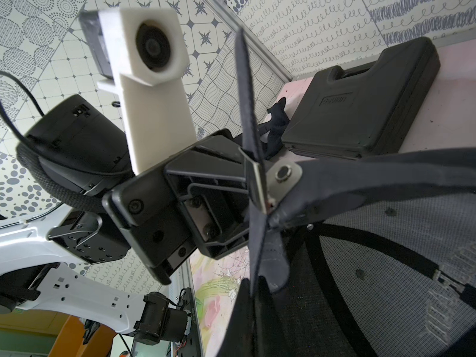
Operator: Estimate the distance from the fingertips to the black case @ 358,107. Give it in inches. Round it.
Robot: 13 in away.
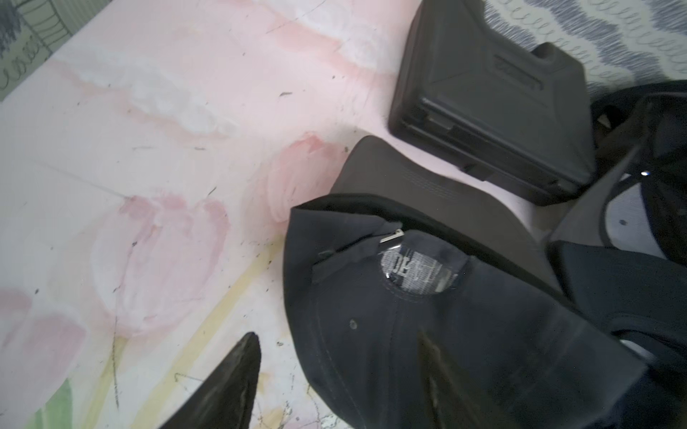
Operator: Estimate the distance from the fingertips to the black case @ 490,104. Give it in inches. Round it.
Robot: 10 in away.
